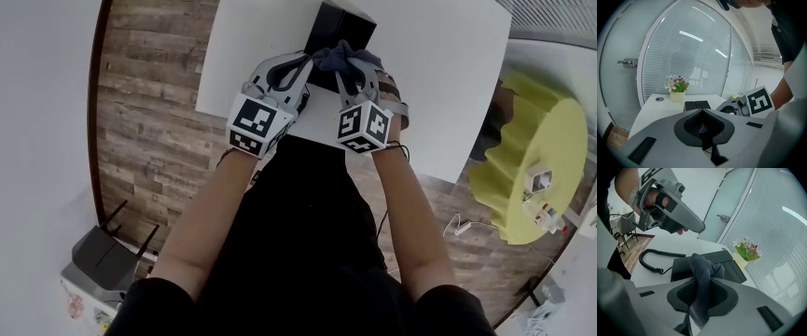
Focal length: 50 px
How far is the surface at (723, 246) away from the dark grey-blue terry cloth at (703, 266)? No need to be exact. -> 43 centimeters
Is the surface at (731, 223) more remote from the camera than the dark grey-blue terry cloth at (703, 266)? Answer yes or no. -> yes
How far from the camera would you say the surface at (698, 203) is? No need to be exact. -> 92 centimeters
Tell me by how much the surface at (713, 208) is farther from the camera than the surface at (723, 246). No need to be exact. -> 38 centimeters
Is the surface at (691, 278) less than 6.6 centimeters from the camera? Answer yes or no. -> no
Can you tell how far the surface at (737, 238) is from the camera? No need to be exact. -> 43 centimeters
